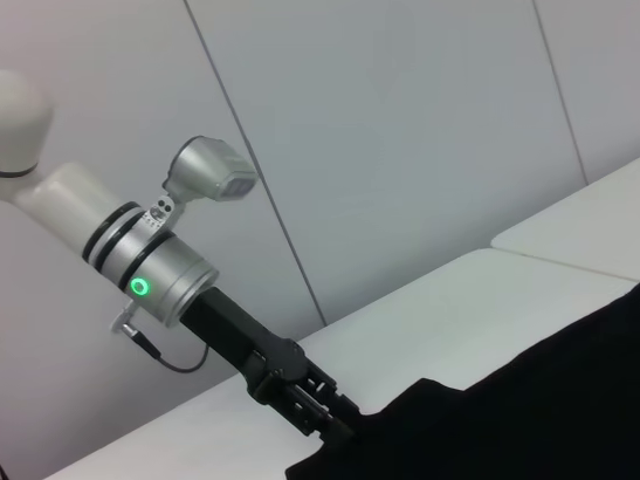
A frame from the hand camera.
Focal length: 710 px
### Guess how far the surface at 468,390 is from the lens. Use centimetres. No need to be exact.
55

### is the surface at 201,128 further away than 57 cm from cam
Yes

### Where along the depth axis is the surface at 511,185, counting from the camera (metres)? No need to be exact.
0.89

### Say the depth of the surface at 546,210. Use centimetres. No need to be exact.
86

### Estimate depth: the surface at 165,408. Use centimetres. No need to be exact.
83

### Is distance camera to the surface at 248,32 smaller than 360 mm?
No

